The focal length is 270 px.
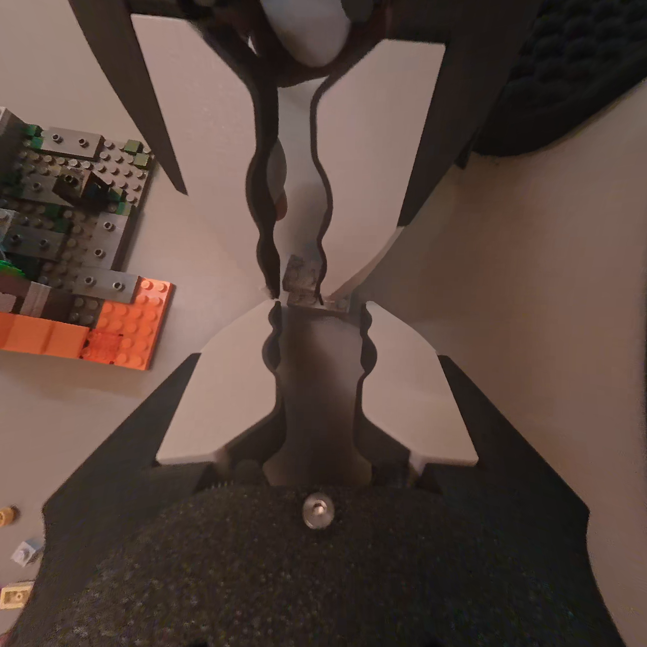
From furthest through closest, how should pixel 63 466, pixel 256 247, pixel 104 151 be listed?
pixel 104 151, pixel 63 466, pixel 256 247

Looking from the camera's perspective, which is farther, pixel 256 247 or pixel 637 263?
pixel 637 263

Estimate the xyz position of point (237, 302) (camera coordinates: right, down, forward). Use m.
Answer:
(-0.047, -0.012, 0.150)

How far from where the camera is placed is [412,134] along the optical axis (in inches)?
2.60

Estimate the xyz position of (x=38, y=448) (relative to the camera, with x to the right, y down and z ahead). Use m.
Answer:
(-0.144, 0.063, 0.137)

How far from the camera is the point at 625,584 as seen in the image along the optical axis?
12.3 cm

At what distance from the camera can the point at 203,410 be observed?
71 mm

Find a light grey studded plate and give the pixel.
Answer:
(338, 305)

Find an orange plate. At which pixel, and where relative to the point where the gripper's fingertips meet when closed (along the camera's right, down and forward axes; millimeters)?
(133, 325), offset (-99, 10, -1)

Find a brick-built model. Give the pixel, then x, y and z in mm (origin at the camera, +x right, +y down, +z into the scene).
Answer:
(70, 245), at (-141, -44, 151)

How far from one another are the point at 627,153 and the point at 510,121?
0.080 m

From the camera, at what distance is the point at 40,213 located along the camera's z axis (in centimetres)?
15.6

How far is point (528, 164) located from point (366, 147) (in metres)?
0.153

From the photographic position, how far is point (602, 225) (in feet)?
0.507

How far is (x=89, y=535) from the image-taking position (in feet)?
0.158

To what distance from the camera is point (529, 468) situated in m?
0.061

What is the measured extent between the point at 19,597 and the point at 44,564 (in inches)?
5.64

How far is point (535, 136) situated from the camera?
6.08 inches

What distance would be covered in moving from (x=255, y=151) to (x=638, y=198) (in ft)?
0.715
